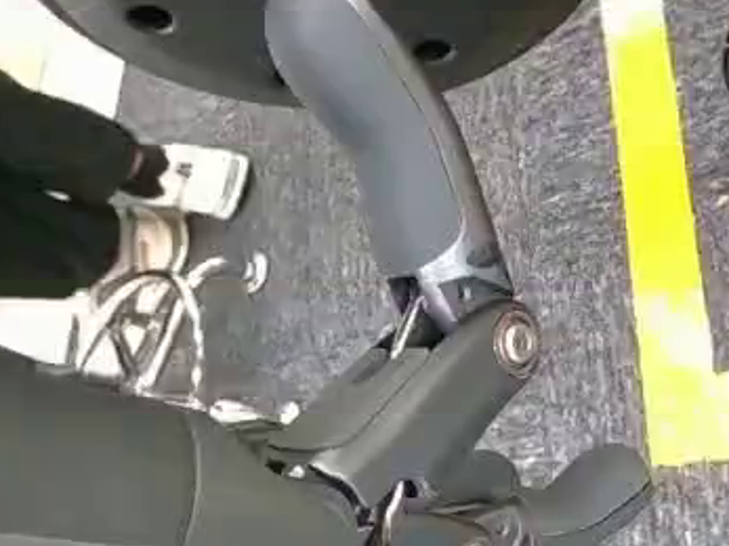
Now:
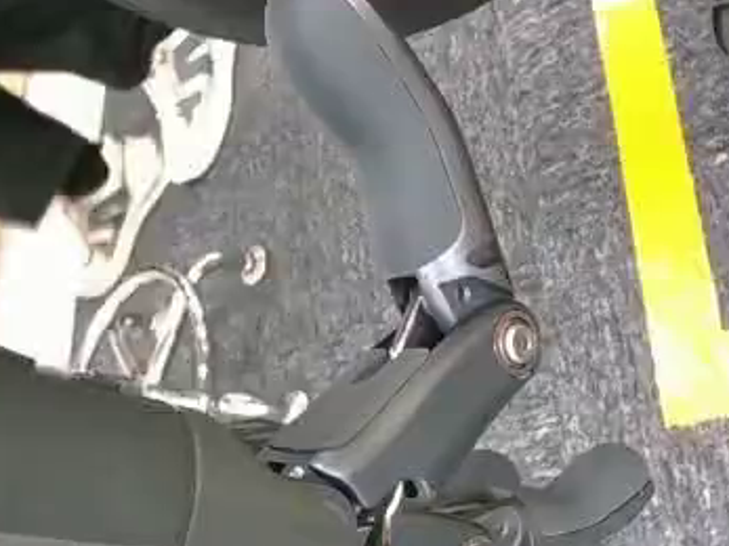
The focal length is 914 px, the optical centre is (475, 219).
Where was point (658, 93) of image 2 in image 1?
[665, 129]
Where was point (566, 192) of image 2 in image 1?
[567, 222]
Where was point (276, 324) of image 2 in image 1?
[273, 333]
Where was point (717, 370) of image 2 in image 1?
[706, 412]
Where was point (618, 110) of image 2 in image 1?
[624, 143]
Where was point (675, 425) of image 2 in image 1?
[661, 465]
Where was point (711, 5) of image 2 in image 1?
[722, 46]
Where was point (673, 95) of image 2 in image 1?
[679, 133]
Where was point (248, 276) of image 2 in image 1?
[248, 283]
